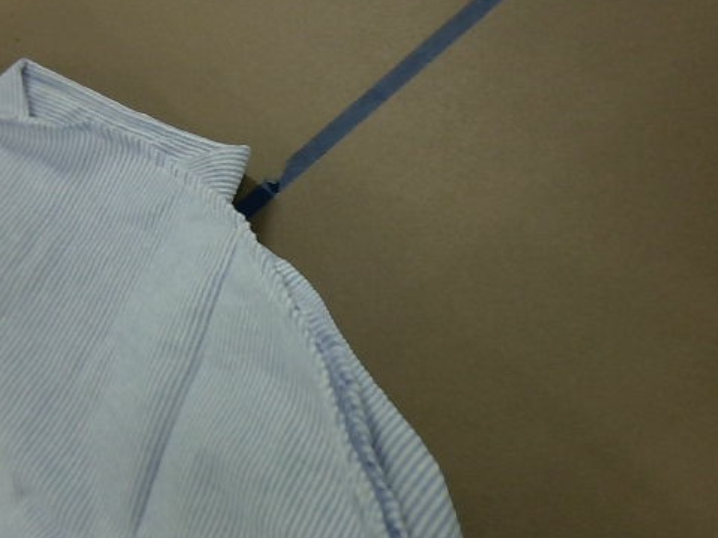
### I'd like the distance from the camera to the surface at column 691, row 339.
22.1 centimetres.

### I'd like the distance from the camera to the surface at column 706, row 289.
22.5 centimetres.

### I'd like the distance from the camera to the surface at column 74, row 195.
29.3 centimetres.

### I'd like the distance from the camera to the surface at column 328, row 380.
23.0 centimetres.

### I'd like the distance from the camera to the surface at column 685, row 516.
20.3 centimetres.

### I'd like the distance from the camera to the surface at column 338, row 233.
27.5 centimetres.

